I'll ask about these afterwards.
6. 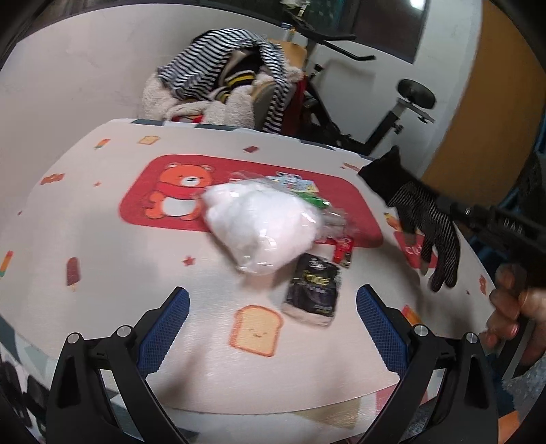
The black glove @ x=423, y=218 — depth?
It's roughly 19.1 cm from the lens.

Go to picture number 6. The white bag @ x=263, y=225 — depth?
It's 17.5 cm away.

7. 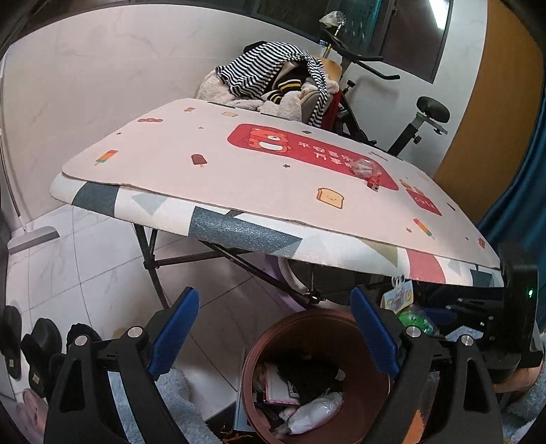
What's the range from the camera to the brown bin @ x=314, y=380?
Roughly 35.0 cm from the viewpoint.

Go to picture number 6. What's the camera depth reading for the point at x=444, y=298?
The camera is 22.1 cm from the point at x=444, y=298.

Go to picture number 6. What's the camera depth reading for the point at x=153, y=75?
Close to 61.4 cm.

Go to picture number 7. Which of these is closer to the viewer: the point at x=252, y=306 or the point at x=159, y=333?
Looks like the point at x=159, y=333.

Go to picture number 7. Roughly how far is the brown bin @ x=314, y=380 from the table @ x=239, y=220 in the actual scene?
37.4 cm

